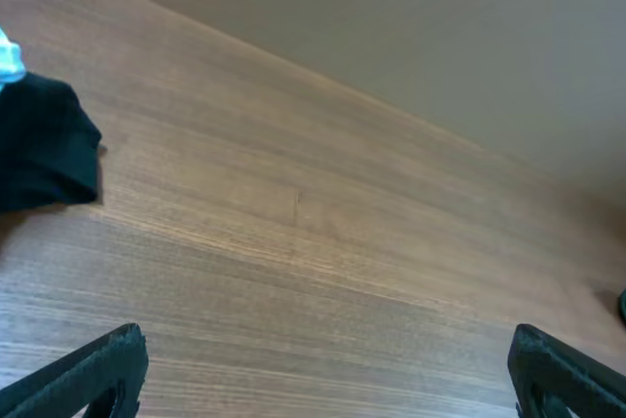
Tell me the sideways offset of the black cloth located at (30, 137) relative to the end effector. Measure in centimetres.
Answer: left 19.5 cm
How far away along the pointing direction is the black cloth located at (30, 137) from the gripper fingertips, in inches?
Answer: 6.6 in
